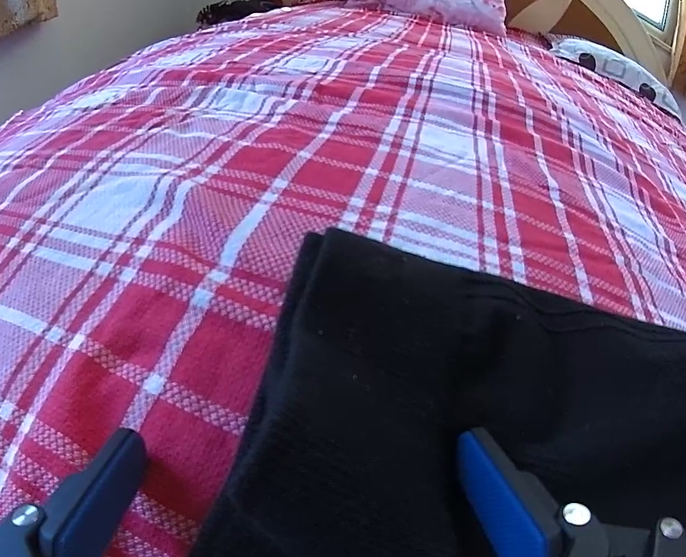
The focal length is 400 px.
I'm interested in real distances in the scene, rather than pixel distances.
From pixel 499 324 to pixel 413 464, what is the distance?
5.5 centimetres

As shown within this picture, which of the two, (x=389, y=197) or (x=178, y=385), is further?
(x=389, y=197)

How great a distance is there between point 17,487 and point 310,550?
0.314ft

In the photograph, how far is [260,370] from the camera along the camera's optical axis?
0.126 meters

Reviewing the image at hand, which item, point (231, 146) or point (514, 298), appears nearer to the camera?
point (514, 298)

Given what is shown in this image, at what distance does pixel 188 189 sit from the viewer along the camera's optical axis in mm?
188

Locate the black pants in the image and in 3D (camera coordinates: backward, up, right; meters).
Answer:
(437, 398), at (-0.110, -0.035, 0.028)

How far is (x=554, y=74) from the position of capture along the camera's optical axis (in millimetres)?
718

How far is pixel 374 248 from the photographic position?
132 mm

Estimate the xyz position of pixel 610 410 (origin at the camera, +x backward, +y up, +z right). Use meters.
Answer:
(-0.111, -0.043, 0.097)

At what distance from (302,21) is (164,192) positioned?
729 mm

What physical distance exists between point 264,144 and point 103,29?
1.470 m

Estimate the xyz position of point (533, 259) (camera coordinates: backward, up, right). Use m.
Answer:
(-0.183, 0.012, 0.097)

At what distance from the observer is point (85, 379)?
112mm

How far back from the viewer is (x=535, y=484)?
0.248 ft

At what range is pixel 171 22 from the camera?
1.408m

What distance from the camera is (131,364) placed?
122 mm

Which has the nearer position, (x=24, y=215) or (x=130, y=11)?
(x=24, y=215)
